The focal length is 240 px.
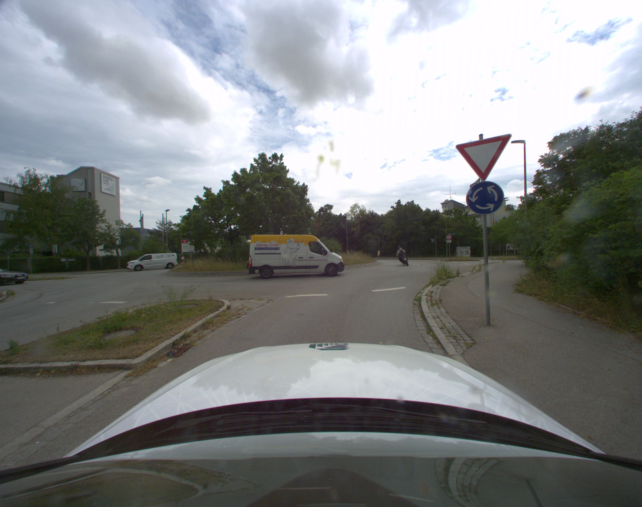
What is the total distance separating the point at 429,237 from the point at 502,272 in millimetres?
29885

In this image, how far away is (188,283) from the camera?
1300 centimetres

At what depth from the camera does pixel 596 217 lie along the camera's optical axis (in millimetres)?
4495

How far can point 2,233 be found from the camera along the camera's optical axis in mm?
34546

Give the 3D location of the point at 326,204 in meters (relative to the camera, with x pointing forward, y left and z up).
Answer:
(62.15, -0.35, 12.08)

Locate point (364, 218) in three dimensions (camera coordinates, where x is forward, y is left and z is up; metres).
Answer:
(45.85, -7.39, 6.23)

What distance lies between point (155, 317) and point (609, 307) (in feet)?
29.9

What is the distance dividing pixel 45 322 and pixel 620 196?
11677 mm

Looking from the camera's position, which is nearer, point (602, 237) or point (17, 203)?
point (602, 237)

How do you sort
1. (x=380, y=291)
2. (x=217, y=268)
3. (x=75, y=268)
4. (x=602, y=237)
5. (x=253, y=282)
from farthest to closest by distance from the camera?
(x=75, y=268), (x=217, y=268), (x=253, y=282), (x=380, y=291), (x=602, y=237)

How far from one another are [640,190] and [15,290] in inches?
983

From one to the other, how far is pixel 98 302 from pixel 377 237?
4035 cm

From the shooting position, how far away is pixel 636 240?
11.9 feet

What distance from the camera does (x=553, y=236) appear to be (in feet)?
15.9

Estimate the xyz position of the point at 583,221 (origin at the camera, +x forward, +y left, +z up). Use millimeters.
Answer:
(4923, -5286, 609)

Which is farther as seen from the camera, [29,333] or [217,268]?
[217,268]

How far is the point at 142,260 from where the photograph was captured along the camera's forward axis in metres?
27.7

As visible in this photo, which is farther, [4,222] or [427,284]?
[4,222]

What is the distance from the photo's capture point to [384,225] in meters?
44.5

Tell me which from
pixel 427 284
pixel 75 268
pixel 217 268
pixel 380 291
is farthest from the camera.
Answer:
pixel 75 268

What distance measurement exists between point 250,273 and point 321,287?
5456 mm

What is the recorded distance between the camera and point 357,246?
47478mm

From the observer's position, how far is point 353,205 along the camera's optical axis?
159 feet
